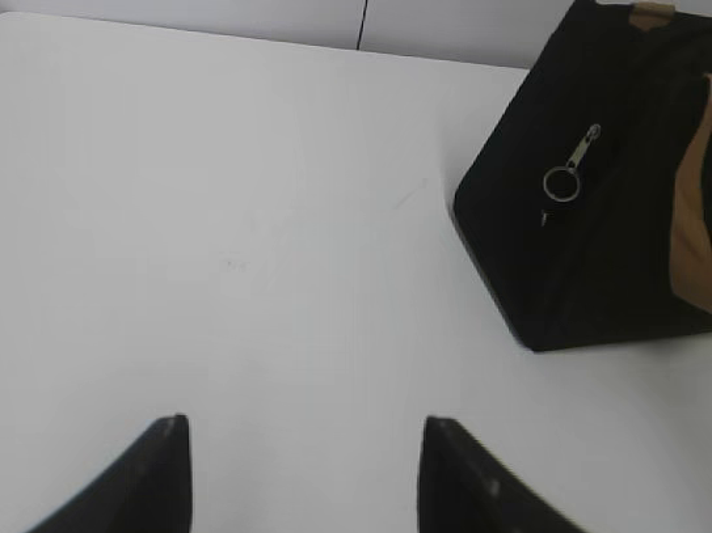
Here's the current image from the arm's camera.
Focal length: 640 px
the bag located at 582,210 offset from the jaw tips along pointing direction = 11.4 inches
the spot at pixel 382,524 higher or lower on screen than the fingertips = Lower
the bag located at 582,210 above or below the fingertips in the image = Above
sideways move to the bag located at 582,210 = Right by 6.8 inches
